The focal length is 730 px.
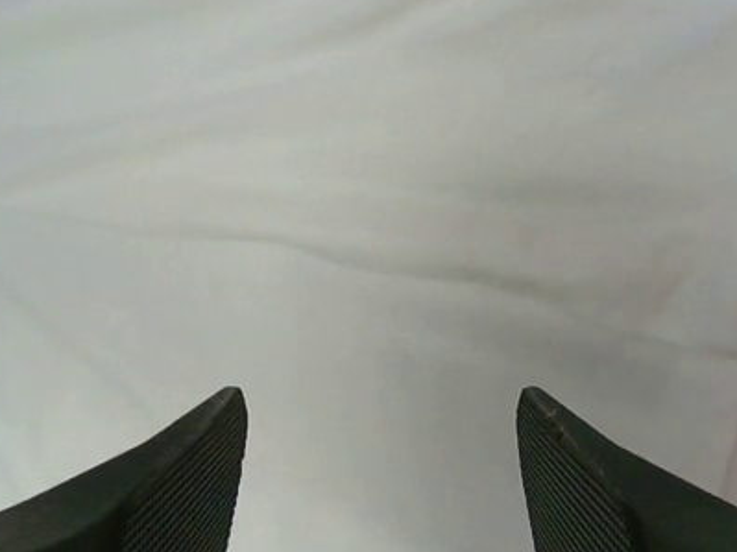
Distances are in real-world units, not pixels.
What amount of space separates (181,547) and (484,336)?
148 millimetres

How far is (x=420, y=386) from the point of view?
0.24 m

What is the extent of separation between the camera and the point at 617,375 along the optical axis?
0.22 metres

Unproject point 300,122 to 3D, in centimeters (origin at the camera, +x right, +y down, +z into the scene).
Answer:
(-2.4, -5.3, 25.7)

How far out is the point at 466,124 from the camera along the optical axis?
0.761ft

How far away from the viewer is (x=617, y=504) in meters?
0.08

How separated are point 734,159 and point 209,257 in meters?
0.18

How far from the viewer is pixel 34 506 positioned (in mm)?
87

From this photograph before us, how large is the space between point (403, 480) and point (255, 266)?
3.68 inches

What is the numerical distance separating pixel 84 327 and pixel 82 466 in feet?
0.20

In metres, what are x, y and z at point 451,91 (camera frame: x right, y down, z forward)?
(0.027, -0.059, 0.233)

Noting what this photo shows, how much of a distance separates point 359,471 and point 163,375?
0.09m

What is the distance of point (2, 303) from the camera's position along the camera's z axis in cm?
32.2

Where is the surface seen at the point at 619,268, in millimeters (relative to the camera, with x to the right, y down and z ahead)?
(75, -2, 215)

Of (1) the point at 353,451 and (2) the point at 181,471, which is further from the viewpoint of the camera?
(1) the point at 353,451

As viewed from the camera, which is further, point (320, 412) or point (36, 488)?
point (36, 488)

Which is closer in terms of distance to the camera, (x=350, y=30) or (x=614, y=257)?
(x=614, y=257)

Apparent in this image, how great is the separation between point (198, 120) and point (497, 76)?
11.4cm

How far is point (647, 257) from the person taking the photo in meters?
0.21

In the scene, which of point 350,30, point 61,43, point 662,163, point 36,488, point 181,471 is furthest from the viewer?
point 36,488

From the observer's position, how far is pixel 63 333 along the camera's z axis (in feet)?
1.01

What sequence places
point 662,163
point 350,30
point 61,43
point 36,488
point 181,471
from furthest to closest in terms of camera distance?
point 36,488 > point 61,43 > point 350,30 > point 662,163 > point 181,471

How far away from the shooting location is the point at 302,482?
26.5 cm
